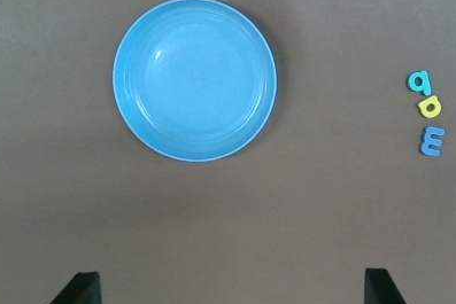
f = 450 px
The gap from the gripper tips to the blue plate at pixel (194,64) is around 411mm.
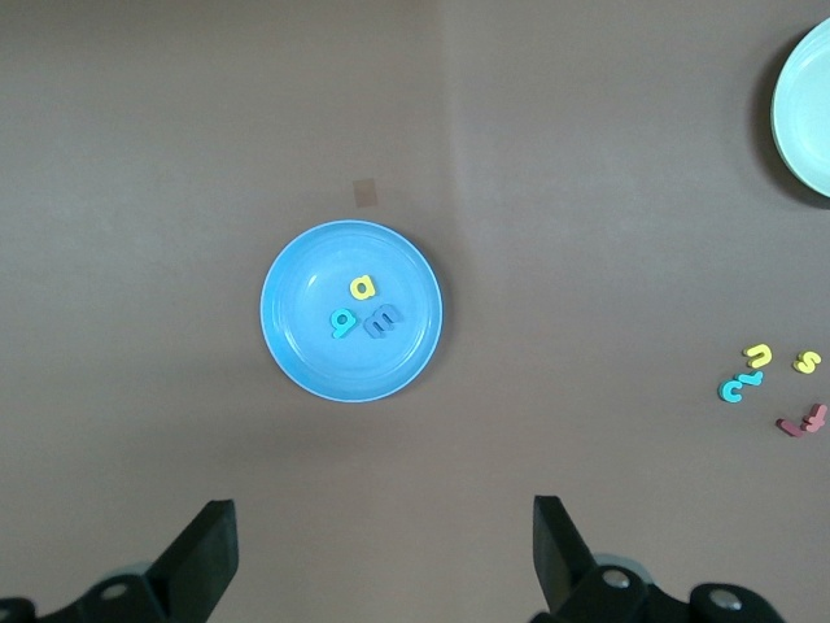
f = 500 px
The gap from the gripper tips to the blue plate at pixel (353,308) is around 409mm.
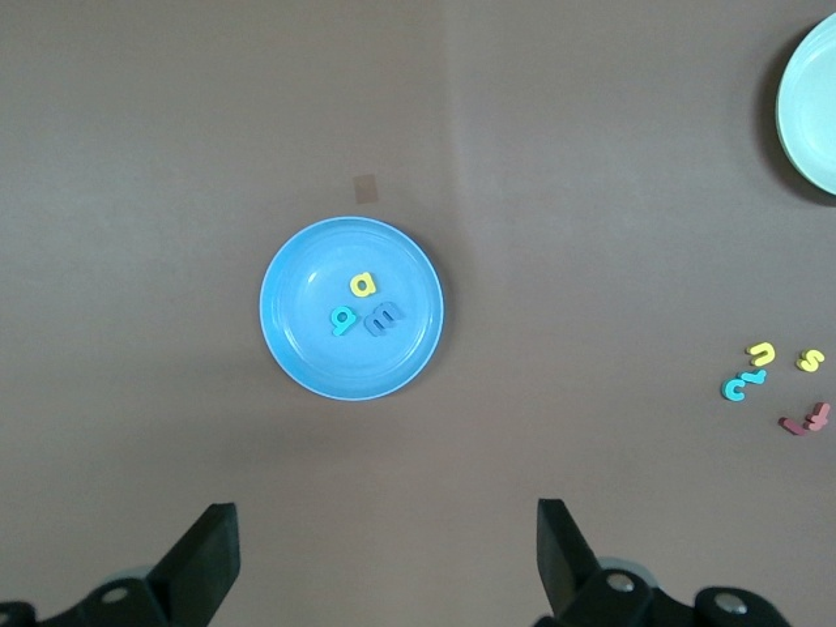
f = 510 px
The gap from the gripper tips to the blue plate at pixel (353,301) is around 409mm.
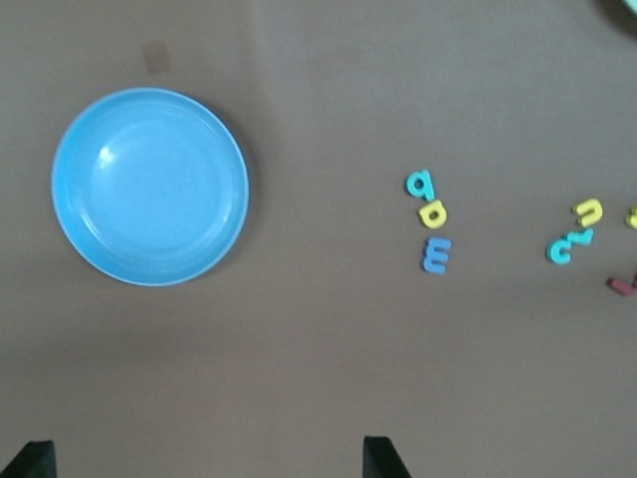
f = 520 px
The gap from the gripper tips to the blue plate at pixel (150,185) is around 405mm.
